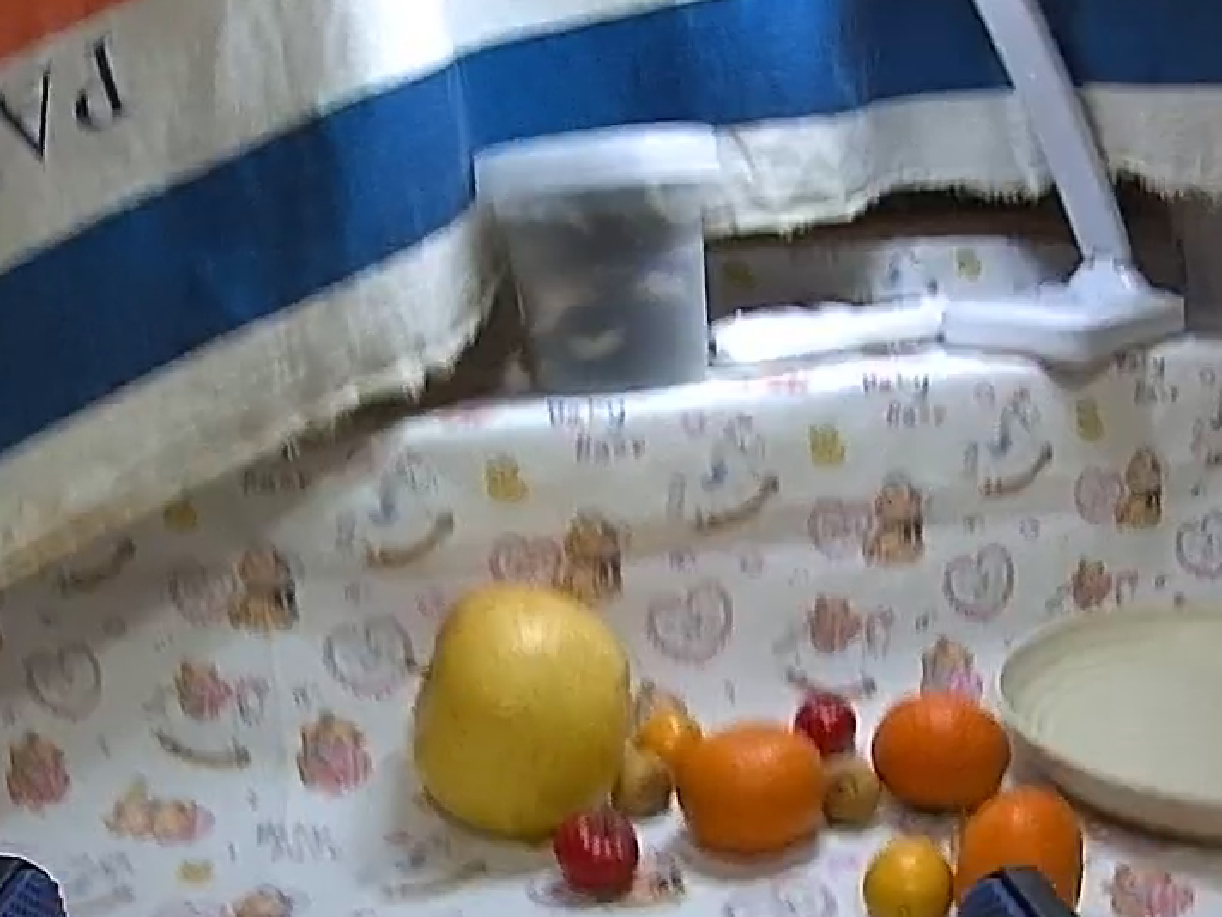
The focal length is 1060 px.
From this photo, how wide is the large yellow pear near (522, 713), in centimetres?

It's about 7.2 centimetres across.

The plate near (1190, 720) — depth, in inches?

14.0 inches.

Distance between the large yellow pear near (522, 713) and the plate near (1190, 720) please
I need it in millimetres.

That's roughly 270 millimetres.

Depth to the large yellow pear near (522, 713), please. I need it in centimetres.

About 34.2 centimetres from the camera.

